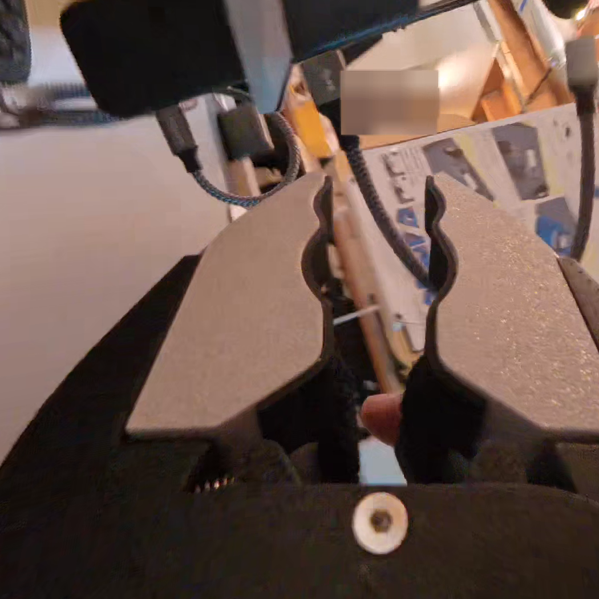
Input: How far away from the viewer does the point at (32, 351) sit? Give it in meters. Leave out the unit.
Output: 0.238
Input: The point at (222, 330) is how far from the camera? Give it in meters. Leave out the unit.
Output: 0.083
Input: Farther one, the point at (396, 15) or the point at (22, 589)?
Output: point at (396, 15)
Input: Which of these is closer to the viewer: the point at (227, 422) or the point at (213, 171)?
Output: point at (227, 422)
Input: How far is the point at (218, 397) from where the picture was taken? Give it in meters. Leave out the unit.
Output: 0.074
